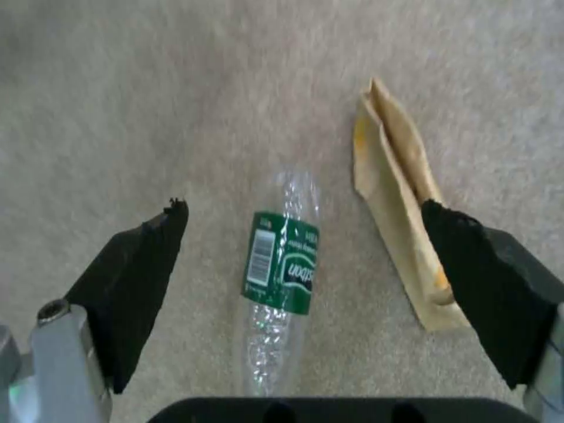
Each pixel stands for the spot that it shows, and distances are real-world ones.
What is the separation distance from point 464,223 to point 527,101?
1.136 feet

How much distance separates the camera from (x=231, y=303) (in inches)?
10.37

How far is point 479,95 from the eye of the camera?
0.33 meters

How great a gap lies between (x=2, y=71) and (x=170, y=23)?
163mm

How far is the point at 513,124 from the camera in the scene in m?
0.33

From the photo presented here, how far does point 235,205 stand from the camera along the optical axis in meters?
0.28

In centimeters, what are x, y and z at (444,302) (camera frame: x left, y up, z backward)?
(-14.0, -6.0, -24.6)

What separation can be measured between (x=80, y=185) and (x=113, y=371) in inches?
9.66

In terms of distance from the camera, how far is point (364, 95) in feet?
0.90

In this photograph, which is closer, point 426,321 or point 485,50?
point 426,321

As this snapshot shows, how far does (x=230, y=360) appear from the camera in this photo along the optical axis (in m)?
0.26

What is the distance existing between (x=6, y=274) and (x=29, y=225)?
35 mm

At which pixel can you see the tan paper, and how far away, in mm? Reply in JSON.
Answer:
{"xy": [399, 218], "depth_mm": 263}

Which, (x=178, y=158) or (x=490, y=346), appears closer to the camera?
(x=490, y=346)

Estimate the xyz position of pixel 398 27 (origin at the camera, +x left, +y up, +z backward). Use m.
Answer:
(-0.137, 0.164, -0.337)

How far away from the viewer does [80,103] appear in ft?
0.92

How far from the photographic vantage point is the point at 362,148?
0.930ft

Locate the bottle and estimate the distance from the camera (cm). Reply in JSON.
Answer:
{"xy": [282, 261], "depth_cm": 21.6}

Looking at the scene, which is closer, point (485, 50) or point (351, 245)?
point (351, 245)
